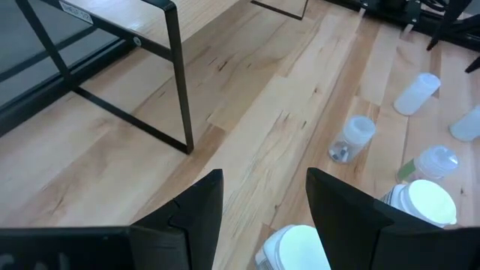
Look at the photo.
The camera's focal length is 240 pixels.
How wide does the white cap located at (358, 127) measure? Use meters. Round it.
A grasp on the white cap located at (358, 127) requires a jaw opening of about 0.03 m.
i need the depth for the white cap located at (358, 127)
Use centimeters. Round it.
Measured from the camera, the white cap located at (358, 127) is 28 cm away.
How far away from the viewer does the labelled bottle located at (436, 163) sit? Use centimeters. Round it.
Looking through the camera, the labelled bottle located at (436, 163) is about 26 cm away.
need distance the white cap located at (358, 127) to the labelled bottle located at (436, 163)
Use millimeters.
The white cap located at (358, 127) and the labelled bottle located at (436, 163) sit about 88 mm from each other.
